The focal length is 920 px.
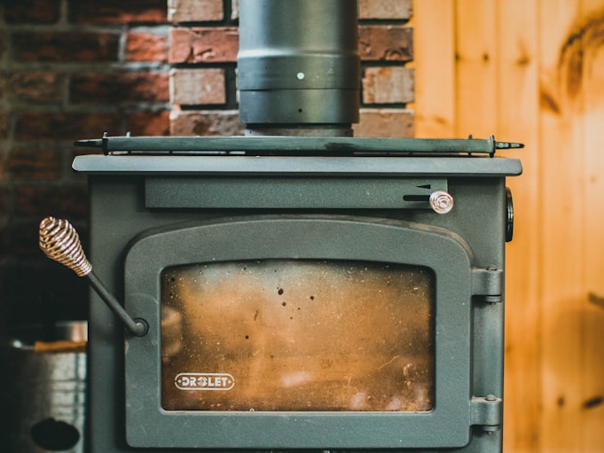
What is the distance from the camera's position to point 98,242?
143 cm

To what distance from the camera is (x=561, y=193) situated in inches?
85.3

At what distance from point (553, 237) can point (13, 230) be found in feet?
4.09

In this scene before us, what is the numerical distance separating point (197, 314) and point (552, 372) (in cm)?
110

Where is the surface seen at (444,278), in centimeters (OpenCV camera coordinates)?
(22, 8, 141)

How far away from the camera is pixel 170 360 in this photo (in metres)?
1.43

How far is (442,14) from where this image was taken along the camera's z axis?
2.13m

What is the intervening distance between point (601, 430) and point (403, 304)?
1.04 meters

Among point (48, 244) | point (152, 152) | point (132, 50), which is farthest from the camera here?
point (132, 50)

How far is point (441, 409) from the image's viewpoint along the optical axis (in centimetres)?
141

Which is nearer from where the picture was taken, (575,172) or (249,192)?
(249,192)

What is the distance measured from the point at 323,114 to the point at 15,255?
91cm

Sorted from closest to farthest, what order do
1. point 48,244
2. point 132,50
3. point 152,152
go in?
point 48,244, point 152,152, point 132,50

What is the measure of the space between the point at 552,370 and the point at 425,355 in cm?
88

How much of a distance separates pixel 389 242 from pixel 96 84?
99cm

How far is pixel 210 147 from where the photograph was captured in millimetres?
1404

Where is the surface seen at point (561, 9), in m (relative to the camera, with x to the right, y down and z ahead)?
(0.60, -0.50, 2.15)

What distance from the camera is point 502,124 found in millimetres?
2150

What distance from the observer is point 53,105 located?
210 centimetres

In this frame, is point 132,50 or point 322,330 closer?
point 322,330

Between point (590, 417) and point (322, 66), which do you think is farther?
point (590, 417)

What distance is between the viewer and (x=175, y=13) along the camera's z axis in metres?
1.87

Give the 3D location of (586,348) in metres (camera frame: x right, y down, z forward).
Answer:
(0.68, 0.29, 2.19)
